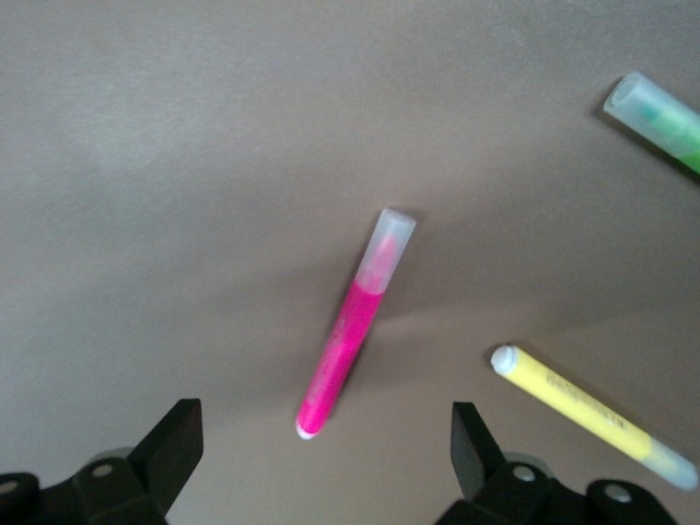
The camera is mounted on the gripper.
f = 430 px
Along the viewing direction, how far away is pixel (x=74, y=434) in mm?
262 mm
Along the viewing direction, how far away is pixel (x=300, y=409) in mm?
237 mm
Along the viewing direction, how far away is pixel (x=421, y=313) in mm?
208 mm
